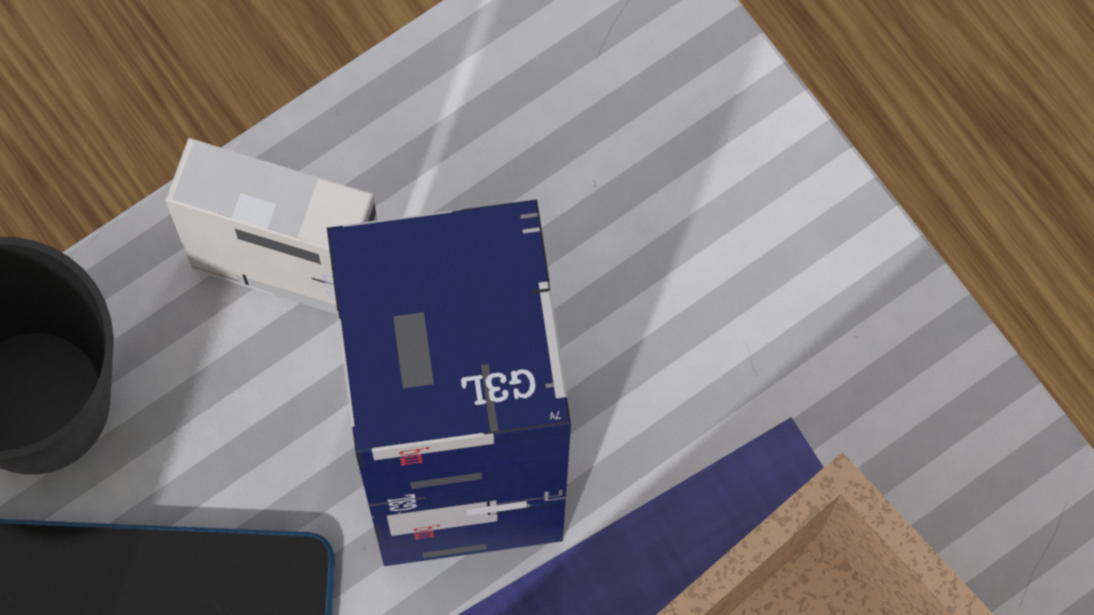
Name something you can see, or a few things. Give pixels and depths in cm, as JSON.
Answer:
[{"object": "box", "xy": [261, 222], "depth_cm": 102.5}]

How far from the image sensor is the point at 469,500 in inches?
38.92

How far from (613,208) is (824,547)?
6.25 inches

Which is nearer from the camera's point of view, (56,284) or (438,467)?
(438,467)

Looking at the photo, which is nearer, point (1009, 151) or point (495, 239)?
point (495, 239)

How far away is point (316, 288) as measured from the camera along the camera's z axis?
1.079 meters

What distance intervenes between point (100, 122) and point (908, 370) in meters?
1.013

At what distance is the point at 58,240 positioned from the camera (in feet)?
6.466

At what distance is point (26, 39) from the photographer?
201.2 cm

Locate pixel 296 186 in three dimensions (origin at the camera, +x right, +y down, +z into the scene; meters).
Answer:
(-0.091, -0.044, 1.028)

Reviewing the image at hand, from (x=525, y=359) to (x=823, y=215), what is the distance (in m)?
0.252

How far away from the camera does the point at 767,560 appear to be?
3.324 feet

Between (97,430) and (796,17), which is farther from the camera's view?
(796,17)

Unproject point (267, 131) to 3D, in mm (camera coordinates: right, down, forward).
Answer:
(-111, -71, 1129)

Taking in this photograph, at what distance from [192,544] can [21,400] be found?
90 millimetres

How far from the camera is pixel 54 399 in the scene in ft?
3.589

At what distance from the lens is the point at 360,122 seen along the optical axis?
1.130 metres

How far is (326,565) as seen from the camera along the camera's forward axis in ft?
3.517
